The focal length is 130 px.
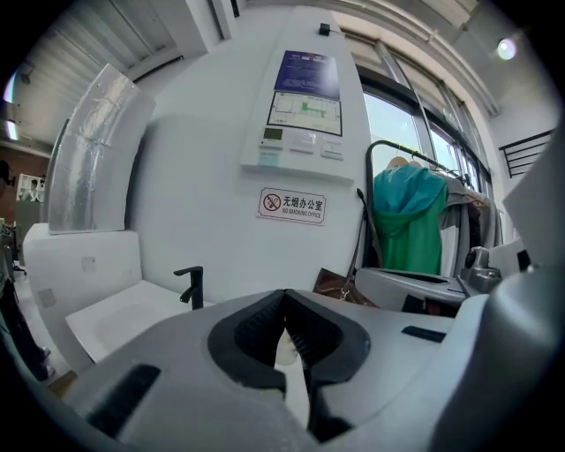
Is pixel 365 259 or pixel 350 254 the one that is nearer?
pixel 365 259

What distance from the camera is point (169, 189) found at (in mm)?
469

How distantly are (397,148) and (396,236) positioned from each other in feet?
1.261

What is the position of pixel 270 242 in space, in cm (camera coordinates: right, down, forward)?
(-4.4, 6.2, 47.7)

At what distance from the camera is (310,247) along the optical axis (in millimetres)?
477

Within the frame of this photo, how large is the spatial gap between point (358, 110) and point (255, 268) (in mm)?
814

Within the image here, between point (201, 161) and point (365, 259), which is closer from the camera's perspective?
point (365, 259)

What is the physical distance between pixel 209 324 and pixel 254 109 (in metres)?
0.654

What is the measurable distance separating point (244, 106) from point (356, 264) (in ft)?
2.650

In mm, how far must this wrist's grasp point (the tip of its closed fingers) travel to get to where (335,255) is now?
415

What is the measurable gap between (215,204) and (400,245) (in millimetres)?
711

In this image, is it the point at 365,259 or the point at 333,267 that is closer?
the point at 365,259

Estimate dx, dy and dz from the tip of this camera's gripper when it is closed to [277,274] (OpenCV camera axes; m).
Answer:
(-0.027, 0.131, 0.364)

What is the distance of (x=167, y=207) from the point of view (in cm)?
46.8

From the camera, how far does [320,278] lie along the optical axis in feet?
1.480

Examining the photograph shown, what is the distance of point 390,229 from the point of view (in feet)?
1.369

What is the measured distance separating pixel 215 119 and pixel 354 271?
85.4cm

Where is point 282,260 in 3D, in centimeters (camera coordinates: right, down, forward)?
(0.1, 13.1, 47.6)

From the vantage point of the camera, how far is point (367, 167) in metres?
0.439

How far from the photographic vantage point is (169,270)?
1.519 ft

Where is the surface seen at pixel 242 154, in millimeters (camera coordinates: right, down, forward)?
(-145, -253, 435)

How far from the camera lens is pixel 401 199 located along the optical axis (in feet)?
1.237

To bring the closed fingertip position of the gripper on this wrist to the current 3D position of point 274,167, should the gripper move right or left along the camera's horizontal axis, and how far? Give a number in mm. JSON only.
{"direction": "left", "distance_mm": 35}

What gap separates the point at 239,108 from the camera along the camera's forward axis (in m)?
0.473

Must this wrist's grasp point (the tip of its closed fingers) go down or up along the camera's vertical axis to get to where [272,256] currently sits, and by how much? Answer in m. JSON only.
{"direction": "down", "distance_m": 0.061}
